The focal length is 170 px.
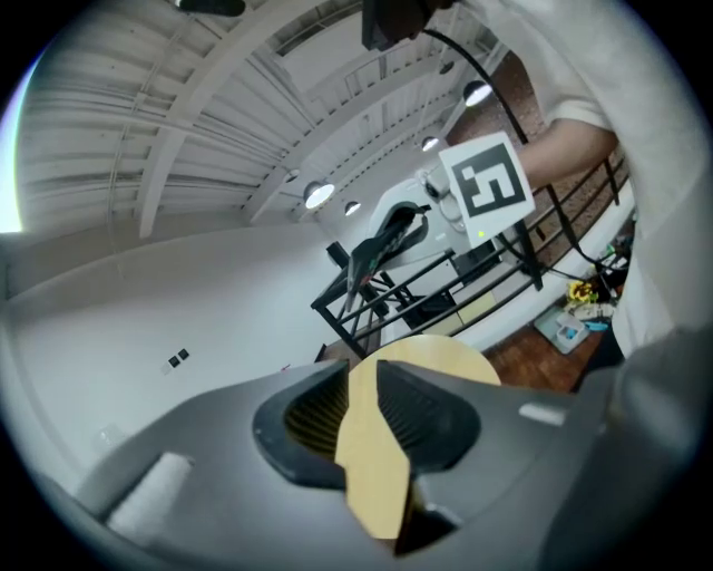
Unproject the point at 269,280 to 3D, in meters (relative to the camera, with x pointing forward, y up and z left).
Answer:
(2.417, 0.012, 1.341)

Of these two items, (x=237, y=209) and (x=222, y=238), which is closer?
(x=222, y=238)

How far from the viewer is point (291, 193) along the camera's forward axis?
10.833ft

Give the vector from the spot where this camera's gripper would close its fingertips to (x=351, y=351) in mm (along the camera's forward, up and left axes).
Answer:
(2067, -904, 75)

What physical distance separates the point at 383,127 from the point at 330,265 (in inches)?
145.78

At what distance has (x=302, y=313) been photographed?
2670 millimetres

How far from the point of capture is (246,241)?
2353 mm

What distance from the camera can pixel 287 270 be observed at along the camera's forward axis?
9.600 ft

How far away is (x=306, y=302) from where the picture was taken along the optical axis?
9.628ft

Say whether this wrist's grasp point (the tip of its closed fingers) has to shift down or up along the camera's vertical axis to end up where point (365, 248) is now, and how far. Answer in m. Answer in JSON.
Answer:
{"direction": "up", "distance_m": 0.091}

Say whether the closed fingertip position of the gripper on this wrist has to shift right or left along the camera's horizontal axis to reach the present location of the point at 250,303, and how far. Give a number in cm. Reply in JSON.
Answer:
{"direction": "left", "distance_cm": 136.6}

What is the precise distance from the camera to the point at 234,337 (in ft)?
5.080

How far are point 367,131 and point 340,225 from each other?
317.0 cm

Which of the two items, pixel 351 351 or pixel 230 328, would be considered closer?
pixel 230 328

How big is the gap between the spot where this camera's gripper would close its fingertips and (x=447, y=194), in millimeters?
172

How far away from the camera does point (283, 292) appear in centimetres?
256.4

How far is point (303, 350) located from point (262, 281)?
1180 mm

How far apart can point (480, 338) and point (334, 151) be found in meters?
3.804

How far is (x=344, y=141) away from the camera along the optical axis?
274.2cm

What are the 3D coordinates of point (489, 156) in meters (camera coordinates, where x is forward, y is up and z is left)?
(0.100, 0.105, -0.112)

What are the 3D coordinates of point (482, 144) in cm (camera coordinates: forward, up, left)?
(9.9, 11.7, -10.8)

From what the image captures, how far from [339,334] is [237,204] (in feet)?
8.759

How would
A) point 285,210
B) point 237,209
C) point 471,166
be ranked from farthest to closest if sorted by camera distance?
point 285,210 → point 237,209 → point 471,166

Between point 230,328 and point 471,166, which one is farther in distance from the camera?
point 230,328

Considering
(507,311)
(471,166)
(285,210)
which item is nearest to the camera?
(471,166)

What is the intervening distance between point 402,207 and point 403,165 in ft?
20.063

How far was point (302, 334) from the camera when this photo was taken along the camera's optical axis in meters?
2.434
